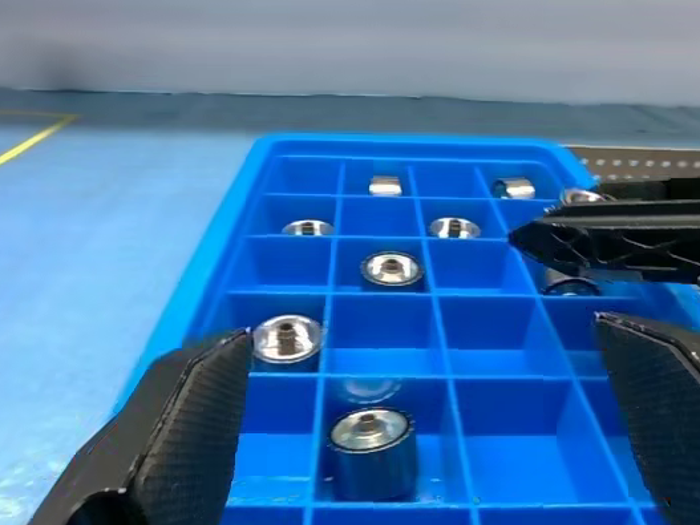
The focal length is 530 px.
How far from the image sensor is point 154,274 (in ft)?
1.151

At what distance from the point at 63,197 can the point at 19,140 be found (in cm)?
17.5

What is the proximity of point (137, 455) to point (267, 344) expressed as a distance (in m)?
0.190

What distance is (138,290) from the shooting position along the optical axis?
0.336 meters

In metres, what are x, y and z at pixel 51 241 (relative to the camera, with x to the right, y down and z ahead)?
(-0.217, -0.015, 0.386)

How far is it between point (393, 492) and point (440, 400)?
4.4 cm

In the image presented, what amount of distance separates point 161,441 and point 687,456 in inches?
2.85

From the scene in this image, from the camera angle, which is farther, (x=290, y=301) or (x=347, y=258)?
(x=347, y=258)

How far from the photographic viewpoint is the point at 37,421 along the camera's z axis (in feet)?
0.801

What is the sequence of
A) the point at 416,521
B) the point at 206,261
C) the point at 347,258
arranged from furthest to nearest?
the point at 347,258 → the point at 206,261 → the point at 416,521

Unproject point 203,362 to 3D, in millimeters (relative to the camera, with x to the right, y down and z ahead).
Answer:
(-23, 15, 81)

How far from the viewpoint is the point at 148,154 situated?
539 mm

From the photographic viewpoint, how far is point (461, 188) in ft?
1.362

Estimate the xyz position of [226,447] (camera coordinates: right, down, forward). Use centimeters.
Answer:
(-2.0, 3.1, 8.7)

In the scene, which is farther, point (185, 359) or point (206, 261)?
point (206, 261)

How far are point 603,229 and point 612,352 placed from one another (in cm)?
12.0

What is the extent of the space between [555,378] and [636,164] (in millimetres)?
357

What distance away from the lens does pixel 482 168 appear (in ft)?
1.373

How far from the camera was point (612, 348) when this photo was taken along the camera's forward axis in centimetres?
9.7

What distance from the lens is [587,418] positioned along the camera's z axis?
0.201m

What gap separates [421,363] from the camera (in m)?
0.269

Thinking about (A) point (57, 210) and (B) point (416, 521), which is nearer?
(B) point (416, 521)

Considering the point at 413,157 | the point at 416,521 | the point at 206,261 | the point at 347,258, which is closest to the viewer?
the point at 416,521
